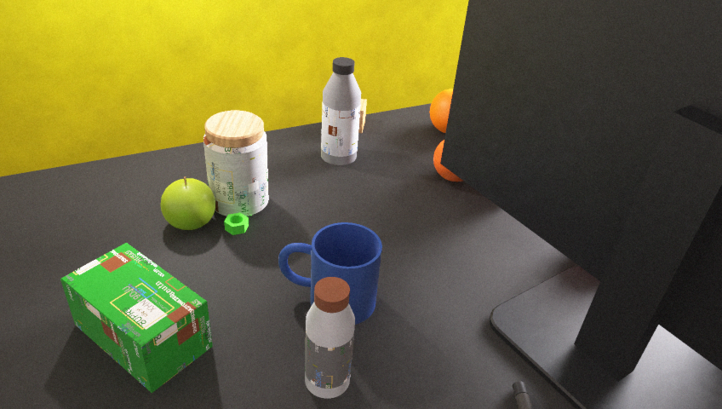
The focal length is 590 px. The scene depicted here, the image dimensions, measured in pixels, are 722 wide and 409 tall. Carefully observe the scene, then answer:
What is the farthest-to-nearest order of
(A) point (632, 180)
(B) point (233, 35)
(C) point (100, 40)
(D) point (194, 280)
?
(B) point (233, 35), (C) point (100, 40), (D) point (194, 280), (A) point (632, 180)

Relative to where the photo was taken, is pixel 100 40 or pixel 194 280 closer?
pixel 194 280

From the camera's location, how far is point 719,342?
19.96 inches

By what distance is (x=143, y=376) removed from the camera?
537mm

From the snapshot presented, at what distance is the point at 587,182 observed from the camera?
57.2 centimetres

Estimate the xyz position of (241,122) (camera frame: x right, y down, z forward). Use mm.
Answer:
(-145, -100, 717)

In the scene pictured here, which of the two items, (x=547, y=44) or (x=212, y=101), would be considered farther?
(x=212, y=101)

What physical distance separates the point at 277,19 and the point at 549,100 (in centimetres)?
62.4

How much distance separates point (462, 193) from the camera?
0.838 meters

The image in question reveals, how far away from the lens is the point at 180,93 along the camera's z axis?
1053mm

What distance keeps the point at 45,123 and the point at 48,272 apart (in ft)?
1.379

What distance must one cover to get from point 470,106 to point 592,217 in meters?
0.188

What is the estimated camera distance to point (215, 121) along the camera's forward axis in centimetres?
71.5

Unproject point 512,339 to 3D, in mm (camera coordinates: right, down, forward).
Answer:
(158, 140, 614)

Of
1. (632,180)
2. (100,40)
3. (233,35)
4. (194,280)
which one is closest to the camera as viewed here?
(632,180)

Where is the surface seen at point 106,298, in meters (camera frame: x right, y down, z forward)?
(-0.236, 0.087, 0.546)

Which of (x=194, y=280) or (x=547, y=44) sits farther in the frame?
(x=194, y=280)

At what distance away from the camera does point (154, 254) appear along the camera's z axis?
69.5 cm

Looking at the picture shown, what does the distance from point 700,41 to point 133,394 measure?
56.2 centimetres

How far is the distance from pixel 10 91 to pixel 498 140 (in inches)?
30.02

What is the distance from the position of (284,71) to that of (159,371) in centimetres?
70.8

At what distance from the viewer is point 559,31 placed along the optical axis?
54.7cm

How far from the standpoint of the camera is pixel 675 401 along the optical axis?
565 millimetres
